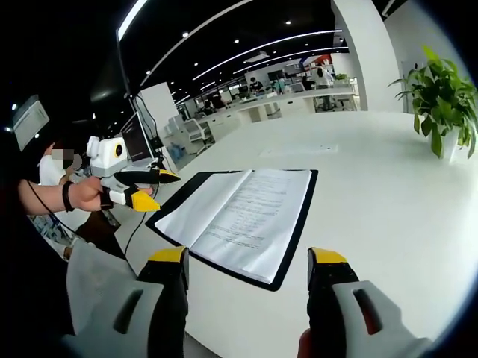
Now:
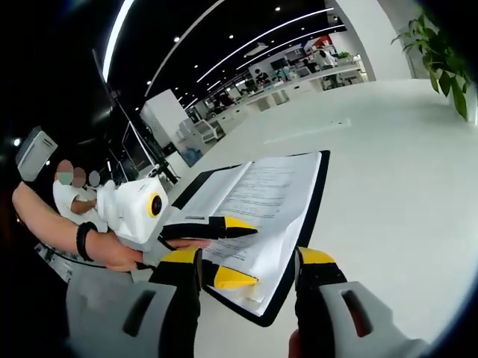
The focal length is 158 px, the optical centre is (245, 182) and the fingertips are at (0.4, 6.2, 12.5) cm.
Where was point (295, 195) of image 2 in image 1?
[290, 201]
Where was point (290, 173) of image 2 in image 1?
[286, 184]
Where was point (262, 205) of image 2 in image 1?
[264, 205]
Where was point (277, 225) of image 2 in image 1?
[277, 222]
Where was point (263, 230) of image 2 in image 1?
[266, 224]
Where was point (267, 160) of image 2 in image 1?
[266, 171]
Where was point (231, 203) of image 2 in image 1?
[237, 202]
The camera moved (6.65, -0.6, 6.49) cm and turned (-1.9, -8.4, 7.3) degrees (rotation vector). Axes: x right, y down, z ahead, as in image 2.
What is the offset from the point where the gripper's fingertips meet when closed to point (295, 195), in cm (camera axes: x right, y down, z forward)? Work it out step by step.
In image 1: (290, 201)
Lens distortion: small
With the camera's turn undone = (290, 201) rotated by (1.9, 8.4, -7.3) degrees = (318, 189)
Disparity in x = 318 - 295 = 23 px
Pixels from centre = 318 - 245 = 73 px
Depth = (focal length * move right - pixels from centre * move ahead) / disparity = (158 * 6.65 - 73 * 6.49) / 23 = (1050.7 - 473.77) / 23 = 576.93 / 23 = 25.1 cm
Right of the camera ~ 8.3 cm
Down from the camera ~ 2.1 cm
From the fingertips = (right, down, depth) - fingertips = (8.3, 2.1, 25.1) - (0.4, 6.2, 12.5) = (7.9, -4.1, 12.6) cm
Between the fingers? no
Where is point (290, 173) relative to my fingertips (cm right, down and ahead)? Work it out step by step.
In image 1: (286, 184)
Lens distortion: small
With the camera's turn undone = (286, 184) rotated by (1.9, 8.4, -7.3) degrees = (311, 172)
Disparity in x = 311 - 290 = 21 px
Pixels from centre = 311 - 245 = 66 px
Depth = (focal length * move right - pixels from centre * move ahead) / disparity = (158 * 6.65 - 66 * 6.49) / 21 = (1050.7 - 428.34) / 21 = 622.36 / 21 = 29.6 cm
Right of the camera ~ 8.7 cm
Down from the camera ~ -1.8 cm
From the fingertips = (right, down, depth) - fingertips = (8.7, -1.8, 29.6) - (0.4, 6.2, 12.5) = (8.3, -8.0, 17.1) cm
Between the fingers? no
